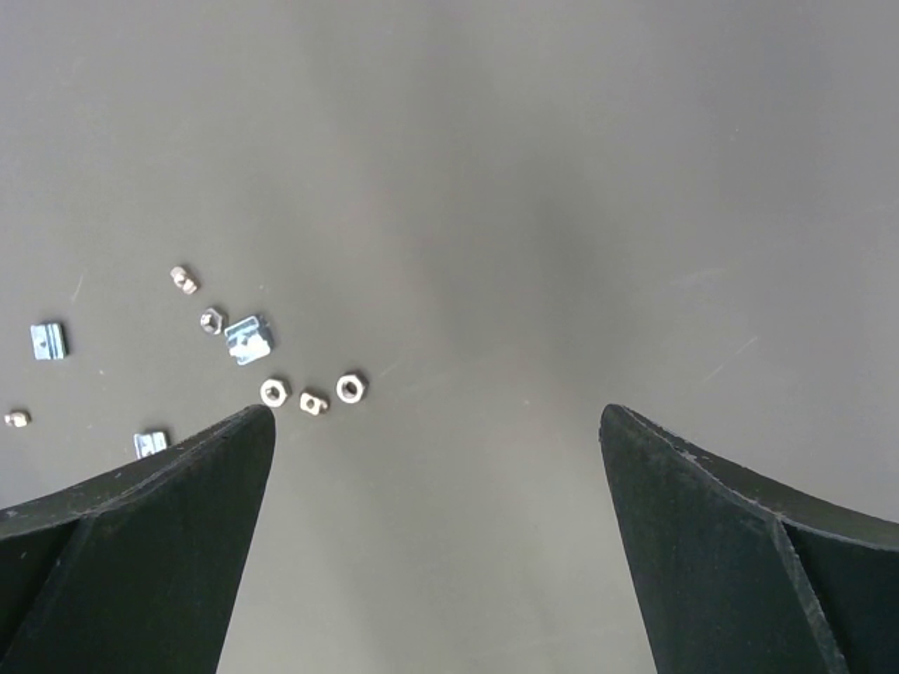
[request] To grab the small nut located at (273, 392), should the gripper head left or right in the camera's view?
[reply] left
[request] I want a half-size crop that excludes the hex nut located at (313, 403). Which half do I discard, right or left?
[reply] left
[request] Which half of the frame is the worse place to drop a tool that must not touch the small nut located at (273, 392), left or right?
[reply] left
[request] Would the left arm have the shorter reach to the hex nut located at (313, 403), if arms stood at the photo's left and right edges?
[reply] yes
